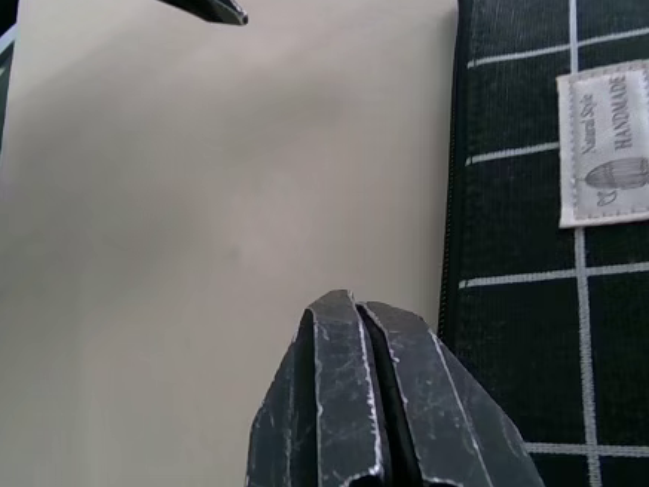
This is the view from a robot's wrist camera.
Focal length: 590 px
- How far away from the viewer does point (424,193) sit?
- 204 millimetres.
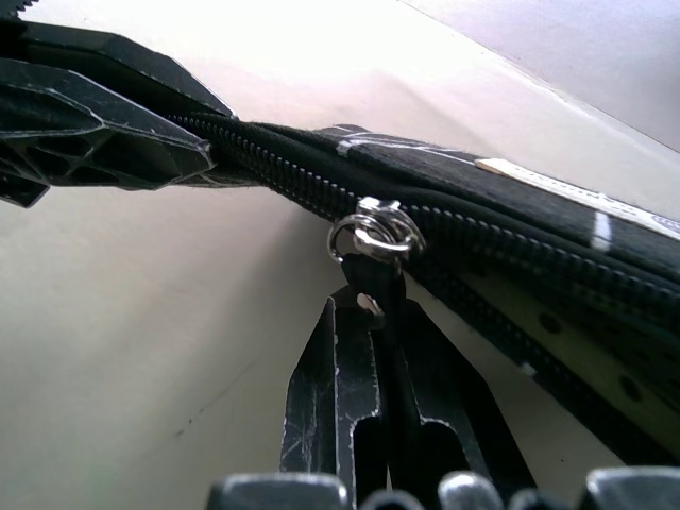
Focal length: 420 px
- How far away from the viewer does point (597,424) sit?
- 69 millimetres.
